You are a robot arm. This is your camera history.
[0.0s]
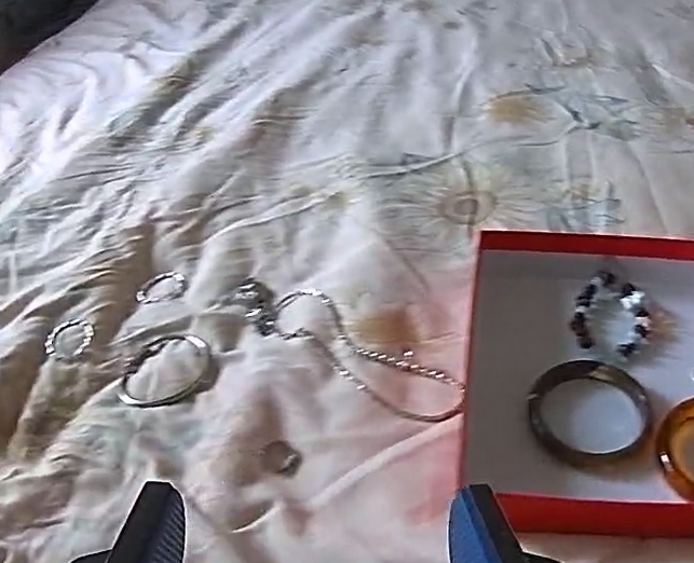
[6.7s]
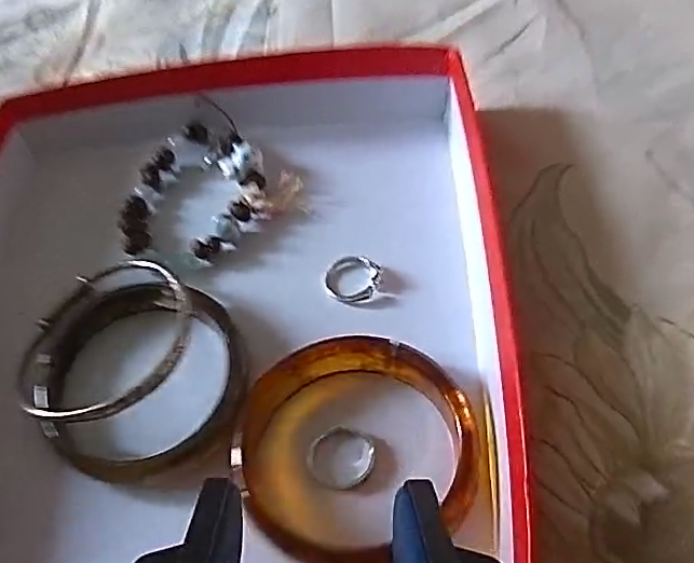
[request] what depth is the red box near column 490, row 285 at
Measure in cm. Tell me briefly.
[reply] I'd say 20.1 centimeters.
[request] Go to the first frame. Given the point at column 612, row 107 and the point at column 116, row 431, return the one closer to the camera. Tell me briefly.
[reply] That would be the point at column 116, row 431.
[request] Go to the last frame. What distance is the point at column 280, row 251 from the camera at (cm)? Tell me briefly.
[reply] 24.9 centimeters from the camera.
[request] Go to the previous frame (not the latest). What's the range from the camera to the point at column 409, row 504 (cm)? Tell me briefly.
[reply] Estimated at 35.0 centimeters.
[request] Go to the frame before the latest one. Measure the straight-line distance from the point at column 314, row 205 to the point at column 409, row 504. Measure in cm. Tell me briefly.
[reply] It comes to 31.3 centimeters.
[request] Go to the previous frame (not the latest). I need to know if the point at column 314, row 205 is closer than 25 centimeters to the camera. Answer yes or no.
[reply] no
